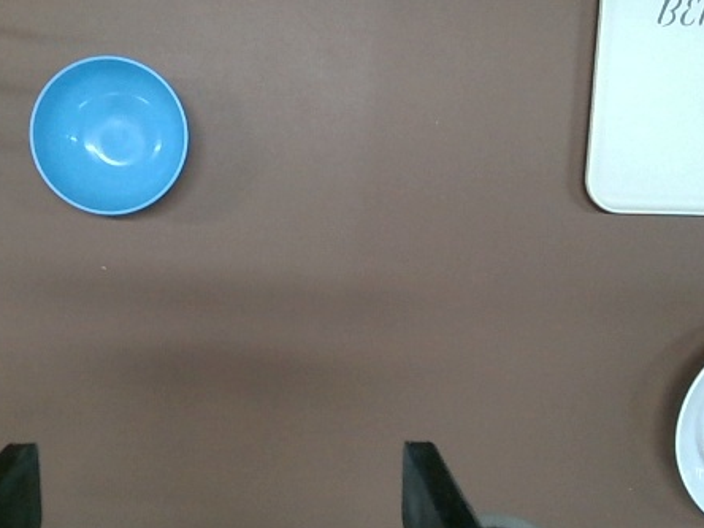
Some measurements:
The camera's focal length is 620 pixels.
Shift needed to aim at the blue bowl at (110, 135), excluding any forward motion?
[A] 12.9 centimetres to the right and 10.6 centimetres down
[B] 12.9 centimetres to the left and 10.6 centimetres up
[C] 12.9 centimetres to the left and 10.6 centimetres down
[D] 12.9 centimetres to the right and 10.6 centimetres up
[B] 12.9 centimetres to the left and 10.6 centimetres up
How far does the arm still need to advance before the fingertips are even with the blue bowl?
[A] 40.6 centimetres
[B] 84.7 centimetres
[A] 40.6 centimetres
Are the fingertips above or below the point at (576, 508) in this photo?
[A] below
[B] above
[B] above
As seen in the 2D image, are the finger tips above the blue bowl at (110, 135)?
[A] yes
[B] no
[B] no
